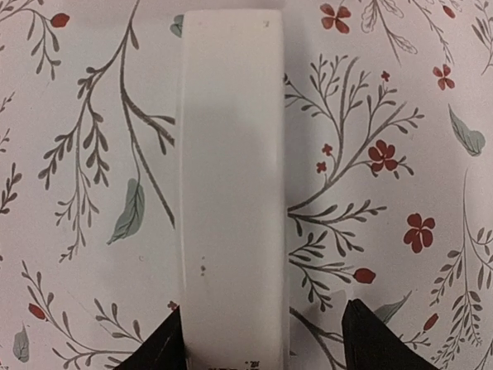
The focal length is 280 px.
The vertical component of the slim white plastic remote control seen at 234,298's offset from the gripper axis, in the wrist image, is 2.6 cm up.
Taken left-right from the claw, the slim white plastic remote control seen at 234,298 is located 1.0 cm to the left.
